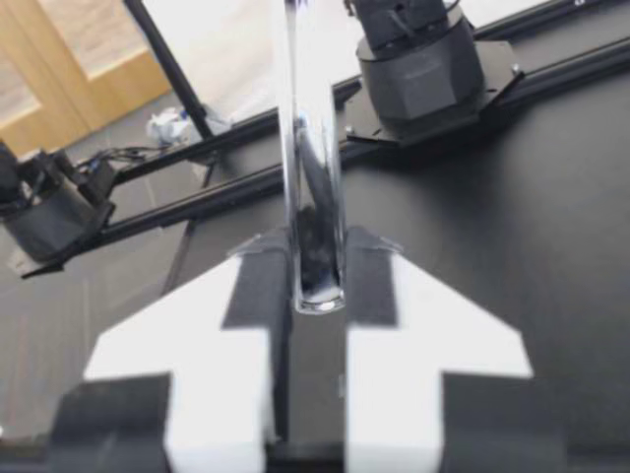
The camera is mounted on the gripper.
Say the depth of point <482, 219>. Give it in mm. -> 557mm from the camera.
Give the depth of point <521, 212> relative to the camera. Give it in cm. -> Point <521, 212> sits about 54.2cm away.
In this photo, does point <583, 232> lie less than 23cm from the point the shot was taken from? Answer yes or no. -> No.
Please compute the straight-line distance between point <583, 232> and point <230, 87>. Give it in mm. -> I'd say 631mm.
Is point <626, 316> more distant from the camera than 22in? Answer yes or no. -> No.
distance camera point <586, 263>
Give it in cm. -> Close to 46.3cm.
